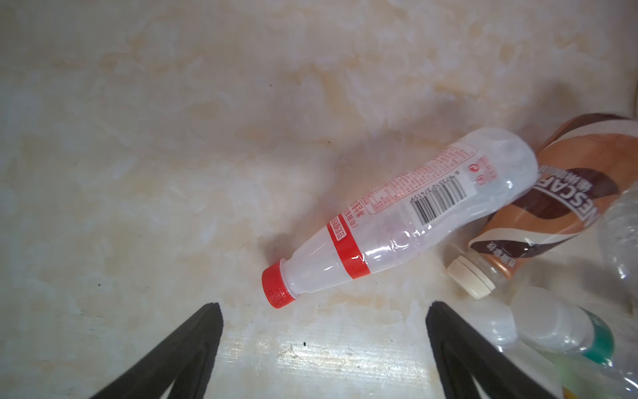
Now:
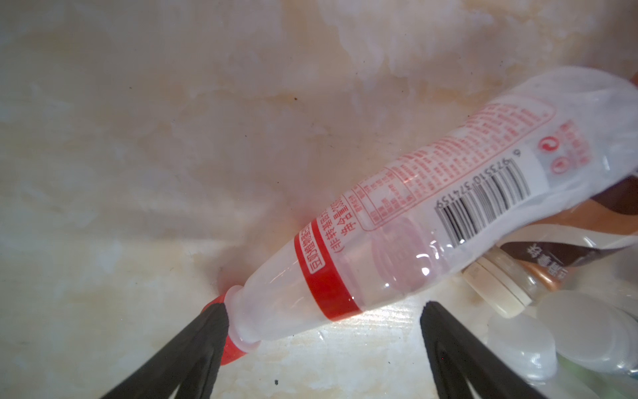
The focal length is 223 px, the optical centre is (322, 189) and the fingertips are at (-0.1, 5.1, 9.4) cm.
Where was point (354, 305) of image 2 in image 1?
[366, 266]
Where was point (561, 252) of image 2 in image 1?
[511, 248]
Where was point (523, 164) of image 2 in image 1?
[460, 178]
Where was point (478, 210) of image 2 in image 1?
[435, 203]
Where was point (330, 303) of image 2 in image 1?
[350, 263]
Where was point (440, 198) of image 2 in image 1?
[413, 196]
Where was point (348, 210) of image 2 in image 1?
[360, 204]
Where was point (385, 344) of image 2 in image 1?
[389, 323]
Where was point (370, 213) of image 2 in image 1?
[373, 205]
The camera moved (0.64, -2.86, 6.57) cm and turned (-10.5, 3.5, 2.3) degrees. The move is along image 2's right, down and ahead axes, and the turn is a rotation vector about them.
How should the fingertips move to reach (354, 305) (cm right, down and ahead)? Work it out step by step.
In image 1: (366, 266)
Lens distortion: small
Corrected for the turn = (366, 266) rotated by (10.5, -3.5, -2.3) degrees = (352, 221)
Parallax in y = 221 - 305 = -84 px
Pixels from centre = 221 - 189 = 32 px
Depth = (focal length * move down - pixels from centre * move ahead) / parallax = (223 * (-2.86) - 32 * 6.57) / (-84) = (-637.78 - 210.24) / (-84) = -848.02 / (-84) = 10.1 cm
Right of the camera ~ 1.4 cm
Down from the camera ~ 4.9 cm
Offset = (right, down, depth) - fingertips = (1.4, 4.9, 10.1) - (-0.1, 5.1, 9.4) = (1.5, -0.2, 0.7) cm
Between the fingers? maybe
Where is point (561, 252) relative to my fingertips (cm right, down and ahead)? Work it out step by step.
In image 1: (511, 248)
Lens distortion: small
Corrected for the turn = (511, 248) rotated by (10.5, -3.5, -2.3) degrees = (485, 197)
Parallax in x = 485 - 561 = -76 px
Pixels from centre = 485 - 322 = 163 px
Depth = (focal length * move right - pixels from centre * move ahead) / parallax = (223 * 0.64 - 163 * 6.57) / (-76) = (142.72 - 1070.91) / (-76) = -928.19 / (-76) = 12.2 cm
Right of the camera ~ 13.1 cm
Down from the camera ~ 3.2 cm
Offset = (right, down, depth) - fingertips = (13.1, 3.2, 12.2) - (-0.1, 5.1, 9.4) = (13.2, -1.9, 2.8) cm
Between the fingers? no
